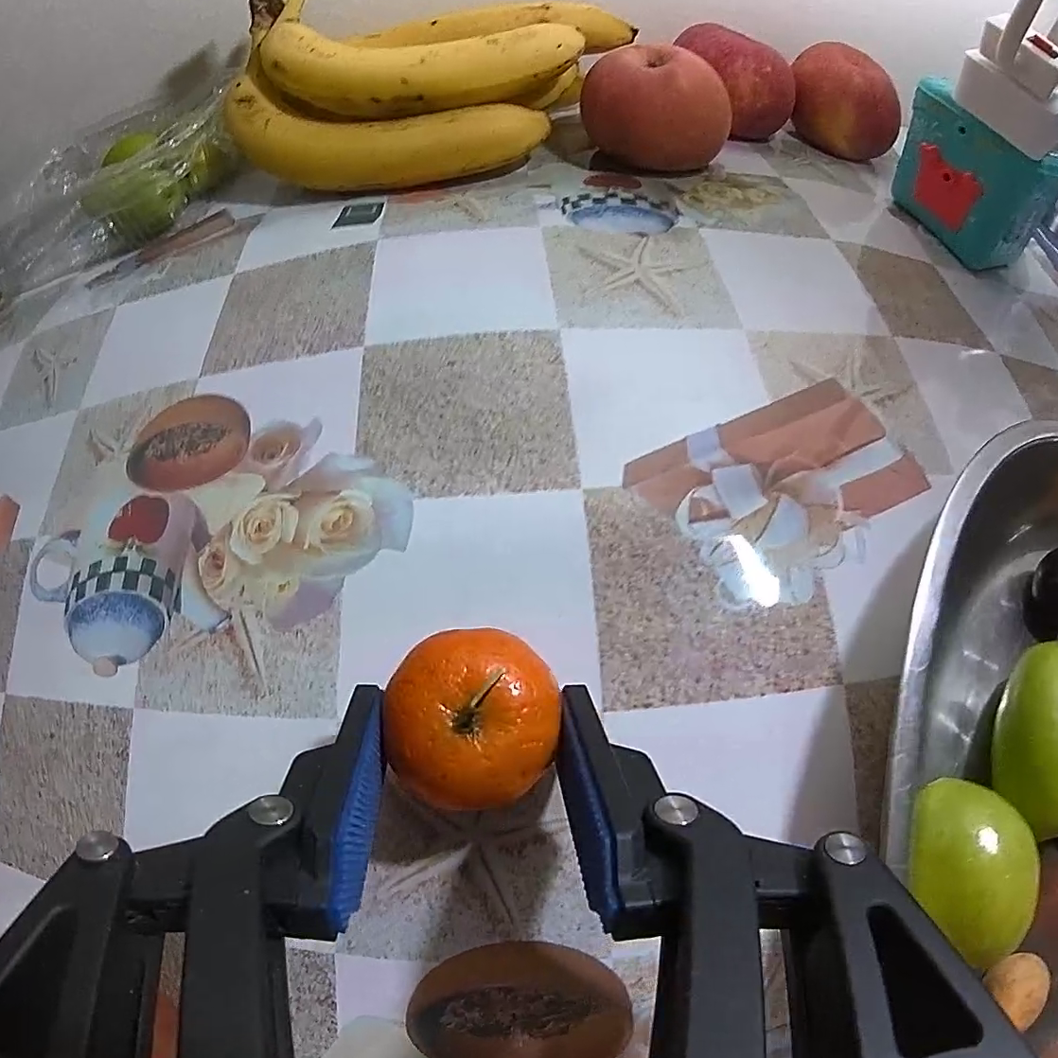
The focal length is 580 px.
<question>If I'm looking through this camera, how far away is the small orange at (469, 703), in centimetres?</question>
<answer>10.2 cm.</answer>
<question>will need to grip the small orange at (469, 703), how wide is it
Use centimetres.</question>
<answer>3.3 cm.</answer>
